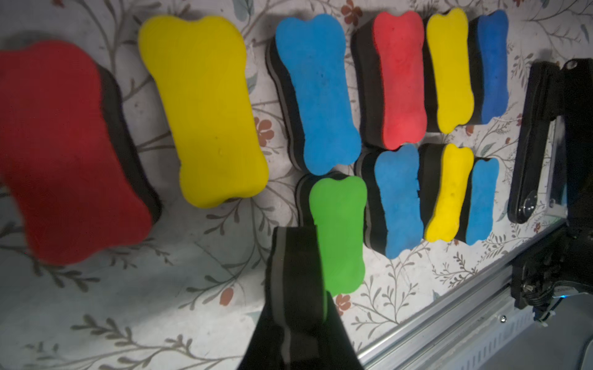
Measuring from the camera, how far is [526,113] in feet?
0.68

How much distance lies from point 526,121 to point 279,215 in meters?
0.27

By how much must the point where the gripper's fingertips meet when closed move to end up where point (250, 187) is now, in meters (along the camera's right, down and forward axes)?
(-0.022, -0.049, 0.002)

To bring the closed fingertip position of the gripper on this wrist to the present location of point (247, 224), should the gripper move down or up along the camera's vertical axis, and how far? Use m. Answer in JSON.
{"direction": "up", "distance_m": 0.029}

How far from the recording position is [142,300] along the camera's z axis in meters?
0.10

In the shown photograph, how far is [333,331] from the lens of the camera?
0.06m

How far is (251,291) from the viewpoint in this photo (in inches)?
4.96

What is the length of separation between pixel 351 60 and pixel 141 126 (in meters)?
0.12

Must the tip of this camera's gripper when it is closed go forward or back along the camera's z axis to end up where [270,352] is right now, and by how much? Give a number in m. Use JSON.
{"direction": "back", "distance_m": 0.039}

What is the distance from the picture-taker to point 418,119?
0.13 metres

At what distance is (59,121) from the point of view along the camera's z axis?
0.07 metres

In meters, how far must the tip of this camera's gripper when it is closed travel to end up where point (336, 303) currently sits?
0.07

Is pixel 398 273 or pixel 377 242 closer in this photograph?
pixel 377 242

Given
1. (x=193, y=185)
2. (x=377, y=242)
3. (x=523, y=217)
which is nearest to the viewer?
(x=193, y=185)

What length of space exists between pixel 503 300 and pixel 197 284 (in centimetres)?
35.5

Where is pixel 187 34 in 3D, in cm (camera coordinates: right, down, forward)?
(-4.1, -5.3, 7.7)

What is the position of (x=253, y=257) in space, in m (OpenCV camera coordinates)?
(-0.025, 0.040, 0.123)

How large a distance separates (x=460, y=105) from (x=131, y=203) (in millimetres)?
196

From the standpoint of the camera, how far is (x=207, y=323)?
0.389 feet

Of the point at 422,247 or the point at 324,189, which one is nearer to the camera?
the point at 324,189

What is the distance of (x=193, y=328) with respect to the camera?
11.6 centimetres

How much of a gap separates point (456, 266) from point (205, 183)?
0.810 feet

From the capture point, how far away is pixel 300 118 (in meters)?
0.10

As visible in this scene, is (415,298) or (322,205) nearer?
(322,205)

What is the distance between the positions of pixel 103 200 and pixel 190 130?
1.54 inches

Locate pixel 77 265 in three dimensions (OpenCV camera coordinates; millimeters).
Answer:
(-97, 34, 92)

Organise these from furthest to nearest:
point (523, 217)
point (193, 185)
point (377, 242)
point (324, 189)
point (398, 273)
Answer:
point (523, 217) > point (398, 273) > point (377, 242) > point (324, 189) > point (193, 185)
